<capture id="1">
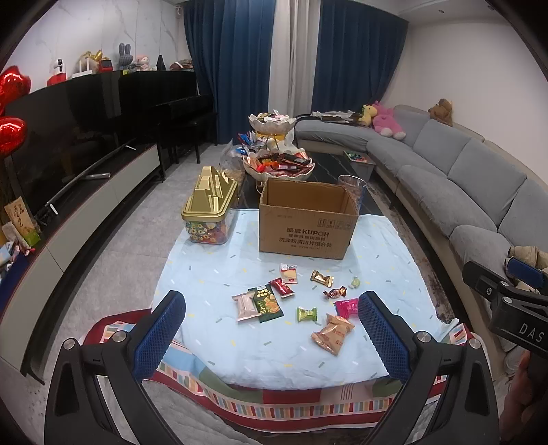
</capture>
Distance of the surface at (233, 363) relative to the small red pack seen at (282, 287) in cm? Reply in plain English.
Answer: Approximately 20.3 cm.
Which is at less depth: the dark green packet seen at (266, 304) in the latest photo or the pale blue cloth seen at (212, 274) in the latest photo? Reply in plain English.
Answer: Should be the dark green packet.
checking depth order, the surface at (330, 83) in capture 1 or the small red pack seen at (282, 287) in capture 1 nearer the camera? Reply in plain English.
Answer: The small red pack seen at (282, 287) in capture 1 sits closer.
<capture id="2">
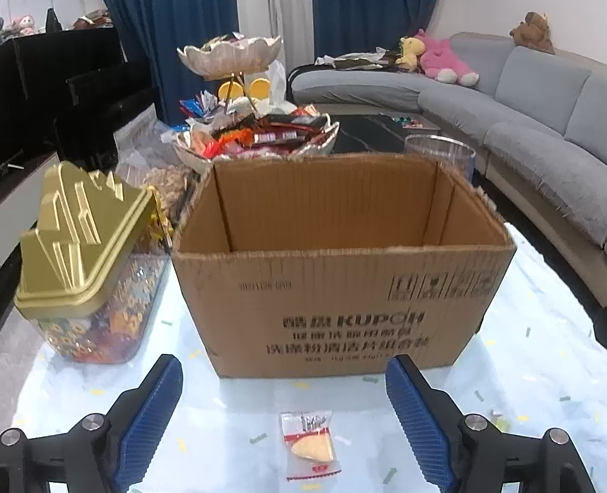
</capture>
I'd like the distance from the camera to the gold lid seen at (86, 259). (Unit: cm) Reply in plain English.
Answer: 24.4 cm.
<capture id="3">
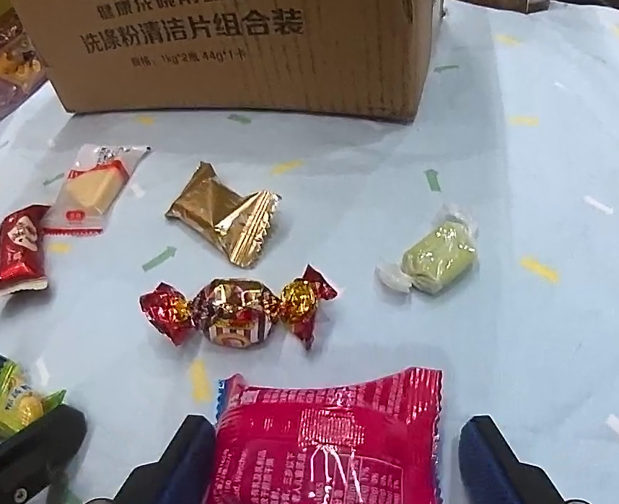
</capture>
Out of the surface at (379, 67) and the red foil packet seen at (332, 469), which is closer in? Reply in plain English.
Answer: The red foil packet seen at (332, 469) sits closer.
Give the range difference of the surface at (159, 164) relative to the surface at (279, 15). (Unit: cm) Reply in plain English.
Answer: Roughly 4.0 cm farther from the camera.
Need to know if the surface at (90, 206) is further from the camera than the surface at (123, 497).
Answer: Yes
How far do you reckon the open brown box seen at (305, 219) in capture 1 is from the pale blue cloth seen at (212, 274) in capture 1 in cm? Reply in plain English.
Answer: Around 26.2 cm.
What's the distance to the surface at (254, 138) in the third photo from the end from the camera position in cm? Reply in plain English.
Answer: Somewhere near 113.2 cm.
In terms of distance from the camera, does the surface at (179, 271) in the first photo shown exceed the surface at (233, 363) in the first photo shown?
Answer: Yes
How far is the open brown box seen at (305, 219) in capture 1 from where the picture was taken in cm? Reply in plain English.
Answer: The open brown box seen at (305, 219) in capture 1 sits about 48.3 cm away.
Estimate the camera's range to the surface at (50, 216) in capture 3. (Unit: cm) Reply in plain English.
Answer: It's about 19.9 cm away.
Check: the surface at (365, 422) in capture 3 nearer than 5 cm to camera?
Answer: No
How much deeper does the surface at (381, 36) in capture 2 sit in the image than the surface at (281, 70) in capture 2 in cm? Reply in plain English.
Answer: About 149.4 cm.
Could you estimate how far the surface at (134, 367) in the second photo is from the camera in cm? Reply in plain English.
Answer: 28.2 cm, roughly.
